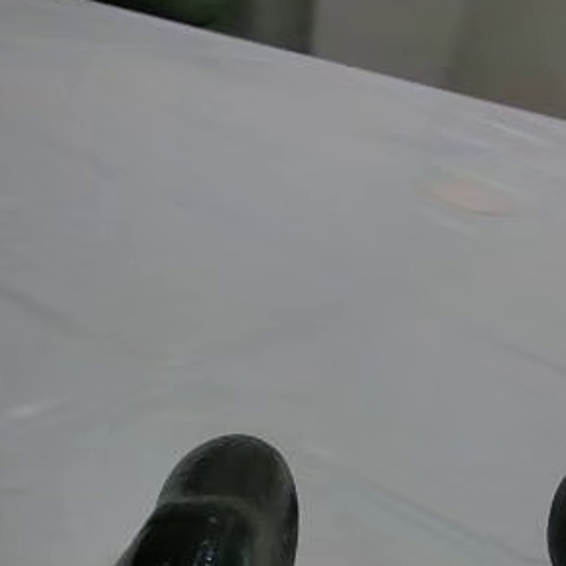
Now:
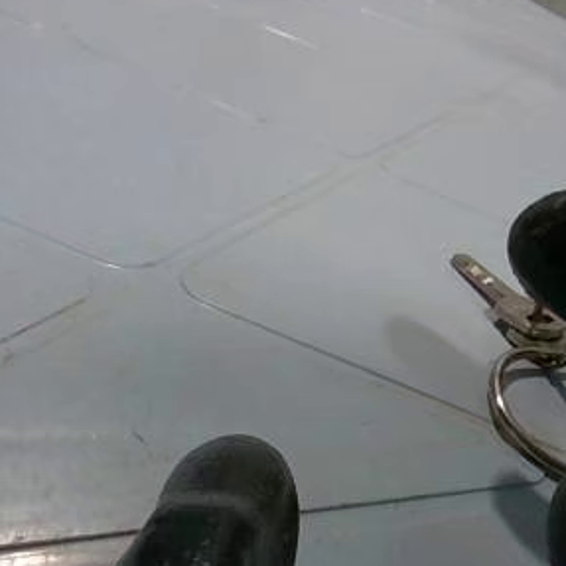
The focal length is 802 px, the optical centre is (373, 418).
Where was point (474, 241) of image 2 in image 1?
out of view
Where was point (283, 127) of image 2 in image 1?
out of view
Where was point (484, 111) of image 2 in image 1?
out of view
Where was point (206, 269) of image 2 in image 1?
out of view
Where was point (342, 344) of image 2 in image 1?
out of view
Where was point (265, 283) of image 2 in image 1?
out of view
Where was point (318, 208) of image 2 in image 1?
out of view
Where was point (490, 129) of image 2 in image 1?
out of view
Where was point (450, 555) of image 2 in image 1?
out of view
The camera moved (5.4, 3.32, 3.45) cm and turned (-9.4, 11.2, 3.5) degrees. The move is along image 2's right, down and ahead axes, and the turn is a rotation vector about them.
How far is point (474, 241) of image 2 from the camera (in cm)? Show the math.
In image 1: out of view, so can't triangulate
Depth ≈ 22.5 cm
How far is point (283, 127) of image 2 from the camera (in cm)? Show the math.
In image 1: out of view, so can't triangulate
Depth ≈ 24.9 cm
